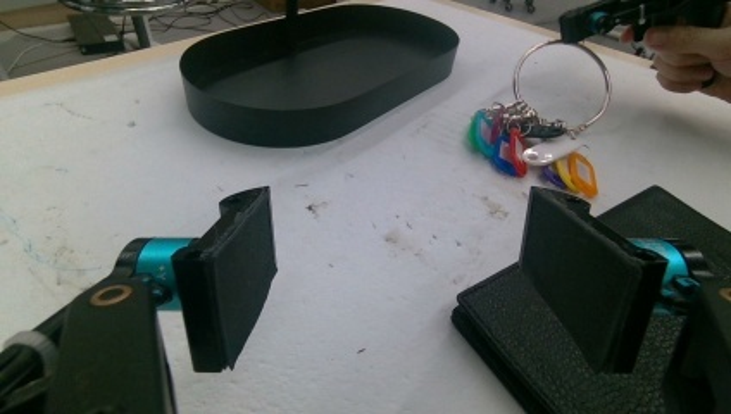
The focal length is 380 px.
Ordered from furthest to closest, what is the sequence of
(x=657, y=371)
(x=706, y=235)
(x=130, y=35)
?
(x=130, y=35)
(x=706, y=235)
(x=657, y=371)

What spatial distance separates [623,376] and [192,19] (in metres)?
2.518

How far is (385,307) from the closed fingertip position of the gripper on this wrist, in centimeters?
7.8

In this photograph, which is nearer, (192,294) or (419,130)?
(192,294)

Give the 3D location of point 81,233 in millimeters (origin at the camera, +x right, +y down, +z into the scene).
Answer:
(-147, 14, 193)

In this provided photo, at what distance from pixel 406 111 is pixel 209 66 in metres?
0.176

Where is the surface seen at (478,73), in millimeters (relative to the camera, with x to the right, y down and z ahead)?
(122, -145, 403)

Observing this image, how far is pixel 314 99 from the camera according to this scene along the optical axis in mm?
321

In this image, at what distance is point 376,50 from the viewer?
41.7cm

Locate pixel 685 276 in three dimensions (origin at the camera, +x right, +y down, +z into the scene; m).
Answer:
(0.066, 0.014, 0.076)

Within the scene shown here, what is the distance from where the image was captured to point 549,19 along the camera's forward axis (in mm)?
2964

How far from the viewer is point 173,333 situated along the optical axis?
158 mm

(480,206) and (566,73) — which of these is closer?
(480,206)

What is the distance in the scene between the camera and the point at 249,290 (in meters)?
0.089

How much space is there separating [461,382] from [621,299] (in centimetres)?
10.4

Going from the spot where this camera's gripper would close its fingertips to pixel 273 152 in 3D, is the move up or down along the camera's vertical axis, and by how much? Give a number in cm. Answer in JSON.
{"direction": "up", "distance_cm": 4.5}

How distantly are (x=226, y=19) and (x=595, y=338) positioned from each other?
2.535 metres

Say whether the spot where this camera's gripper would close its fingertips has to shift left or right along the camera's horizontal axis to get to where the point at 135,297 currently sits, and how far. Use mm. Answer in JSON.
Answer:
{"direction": "left", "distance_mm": 50}

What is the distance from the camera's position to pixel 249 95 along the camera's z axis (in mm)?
314

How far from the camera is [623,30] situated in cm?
32.4

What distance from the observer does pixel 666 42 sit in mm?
313

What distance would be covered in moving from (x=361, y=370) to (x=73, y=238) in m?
0.160

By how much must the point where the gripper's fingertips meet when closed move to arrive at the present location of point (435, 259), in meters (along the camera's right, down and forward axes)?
(0.029, 0.021, 0.092)

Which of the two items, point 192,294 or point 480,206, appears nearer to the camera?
point 192,294

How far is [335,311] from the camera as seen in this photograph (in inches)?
6.90

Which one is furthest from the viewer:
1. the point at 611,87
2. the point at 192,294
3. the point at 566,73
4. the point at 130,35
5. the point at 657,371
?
the point at 130,35
